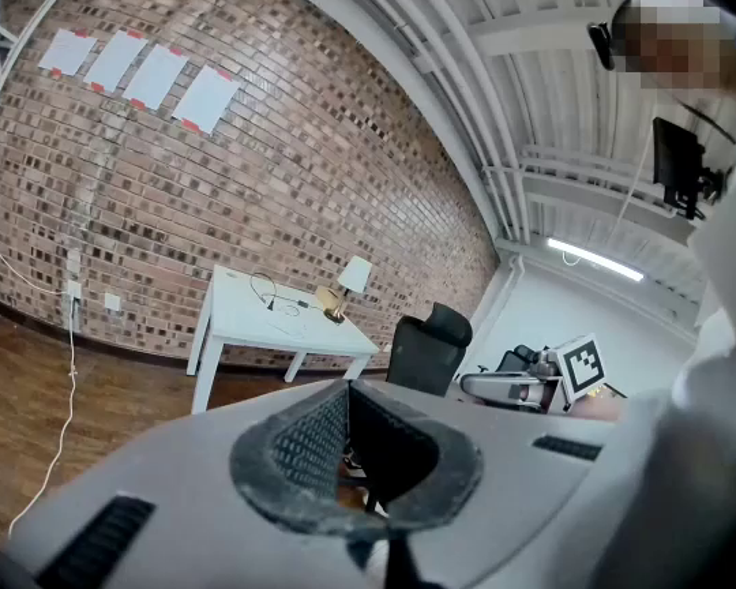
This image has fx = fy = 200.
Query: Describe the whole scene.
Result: A room with a patterned brick wall and a wooden floor holds a white table with a small lamp and a cable on it, next to a black office chair. Sheets of paper are taped to the wall, and a tube light hangs from the white ceiling. A grey gripper fills the foreground, and part of a person with a blurred face is at the upper right.
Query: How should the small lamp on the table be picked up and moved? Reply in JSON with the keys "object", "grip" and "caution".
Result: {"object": "table lamp", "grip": "hold it by the base or stem, not the shade", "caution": "unplug it if it is plugged in and keep it upright"}
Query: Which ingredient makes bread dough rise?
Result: Yeast
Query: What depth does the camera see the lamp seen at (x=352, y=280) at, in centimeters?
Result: 109.8 centimeters
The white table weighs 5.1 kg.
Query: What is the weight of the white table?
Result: The white table weighs 5.1 kg.
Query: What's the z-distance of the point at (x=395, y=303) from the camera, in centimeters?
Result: 206.6 centimeters
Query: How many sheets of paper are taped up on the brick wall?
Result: There are four sheets of paper taped to the wall.
